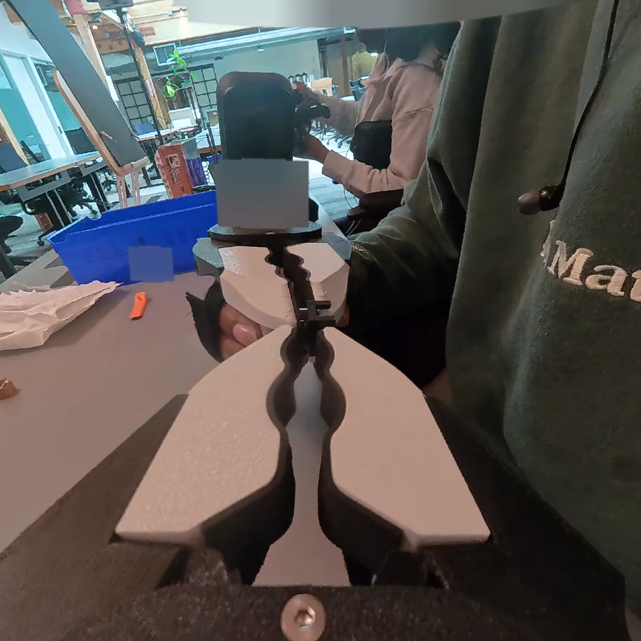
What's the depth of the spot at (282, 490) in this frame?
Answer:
The spot at (282, 490) sits about 0.070 m away.
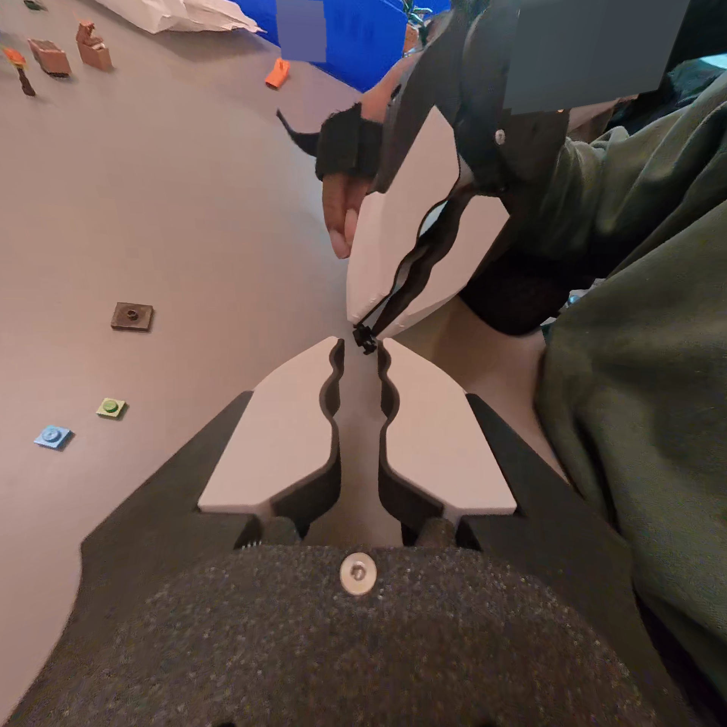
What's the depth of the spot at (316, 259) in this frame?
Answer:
The spot at (316, 259) sits about 0.248 m away.
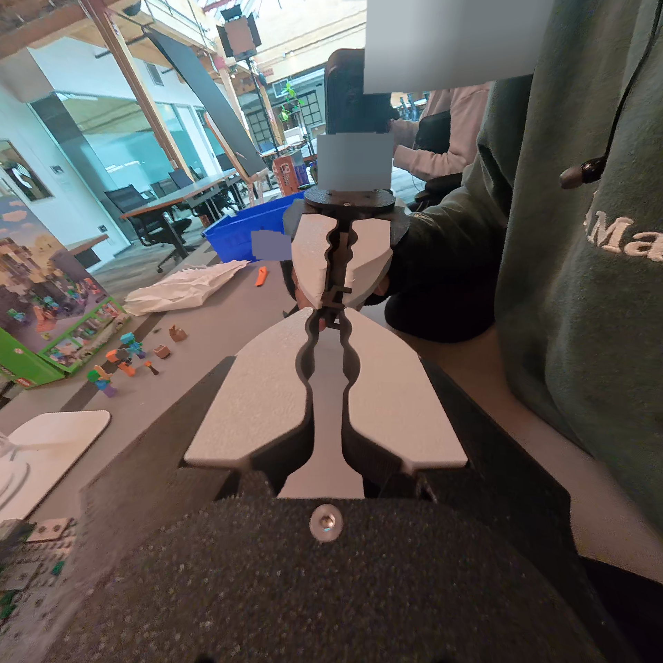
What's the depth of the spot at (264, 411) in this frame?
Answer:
The spot at (264, 411) sits about 0.074 m away.
